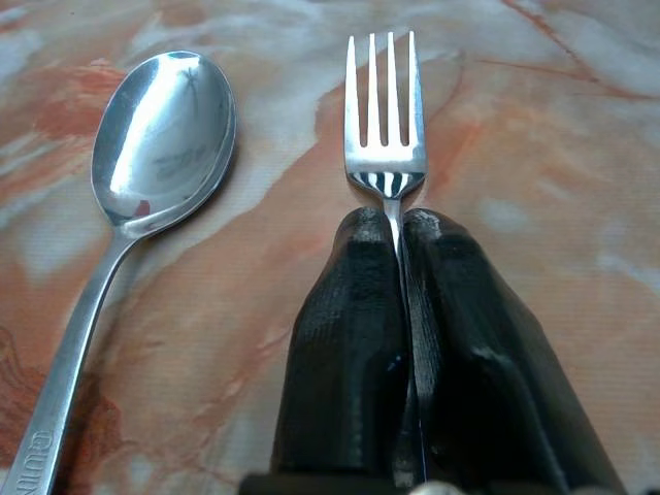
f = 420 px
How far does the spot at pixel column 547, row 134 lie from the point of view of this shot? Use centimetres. 12.7 centimetres
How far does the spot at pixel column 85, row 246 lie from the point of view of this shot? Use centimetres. 10.9 centimetres
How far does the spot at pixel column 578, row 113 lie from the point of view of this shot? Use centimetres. 13.3 centimetres
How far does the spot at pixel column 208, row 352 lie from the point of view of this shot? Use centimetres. 9.2 centimetres
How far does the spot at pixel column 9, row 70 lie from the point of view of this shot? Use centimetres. 16.7 centimetres
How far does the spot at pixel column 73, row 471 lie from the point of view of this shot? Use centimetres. 8.1 centimetres
